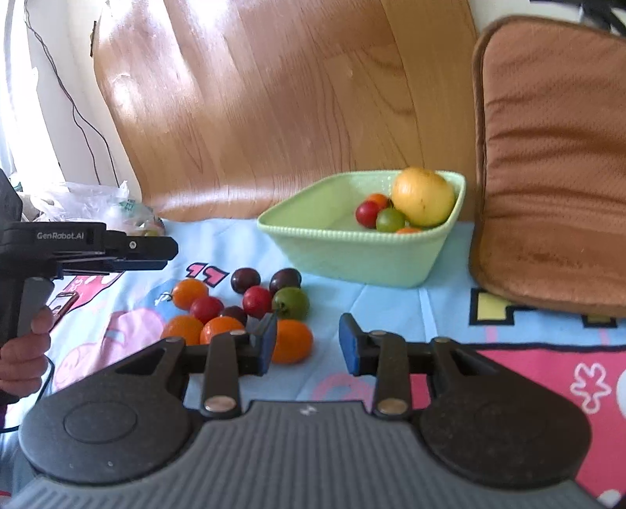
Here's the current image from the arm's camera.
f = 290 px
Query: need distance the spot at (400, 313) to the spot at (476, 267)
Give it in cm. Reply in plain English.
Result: The straight-line distance between the spot at (400, 313) and the spot at (476, 267) is 7.7 cm.
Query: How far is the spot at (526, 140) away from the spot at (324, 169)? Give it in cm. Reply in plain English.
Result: The distance from the spot at (526, 140) to the spot at (324, 169) is 26.2 cm.
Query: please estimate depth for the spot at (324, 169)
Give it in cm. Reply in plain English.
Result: Looking through the camera, the spot at (324, 169) is about 38.8 cm away.
